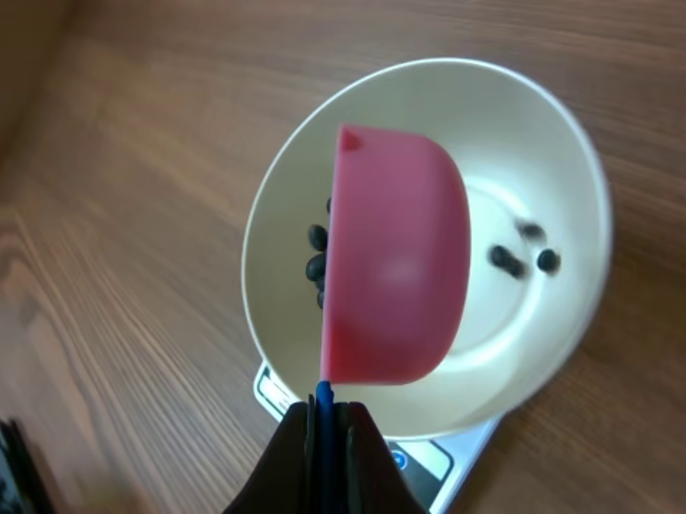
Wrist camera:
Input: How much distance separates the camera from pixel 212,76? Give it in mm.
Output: The camera is 472 millimetres from pixel 212,76.
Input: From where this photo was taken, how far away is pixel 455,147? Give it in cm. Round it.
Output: Approximately 24 centimetres.
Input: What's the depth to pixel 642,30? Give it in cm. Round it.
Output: Maybe 26 centimetres.
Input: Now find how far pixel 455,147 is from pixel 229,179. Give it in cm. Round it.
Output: My estimate is 24 centimetres.
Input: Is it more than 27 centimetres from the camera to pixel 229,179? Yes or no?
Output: Yes.
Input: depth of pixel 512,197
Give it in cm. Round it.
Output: It's about 23 centimetres away.
